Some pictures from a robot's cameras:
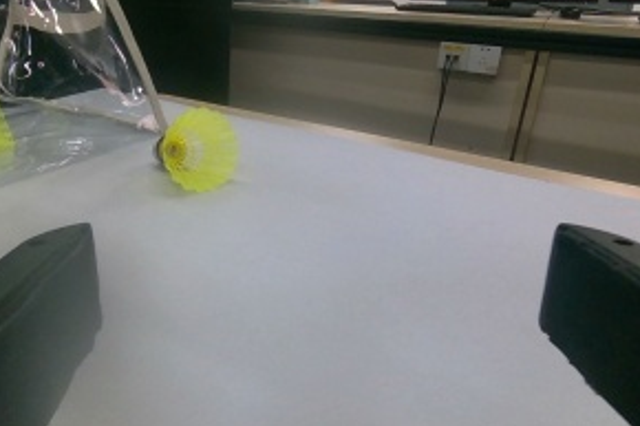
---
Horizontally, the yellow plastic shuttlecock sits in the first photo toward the left.
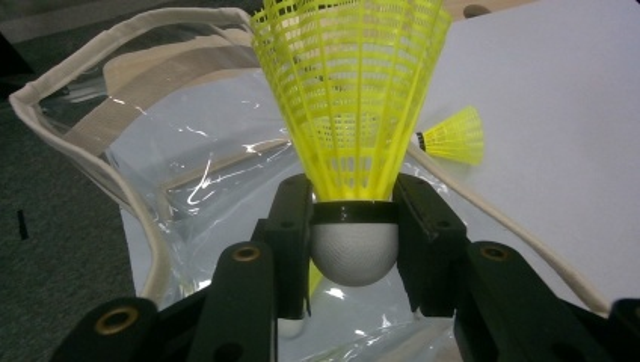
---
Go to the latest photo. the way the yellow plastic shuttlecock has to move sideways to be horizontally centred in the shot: left.
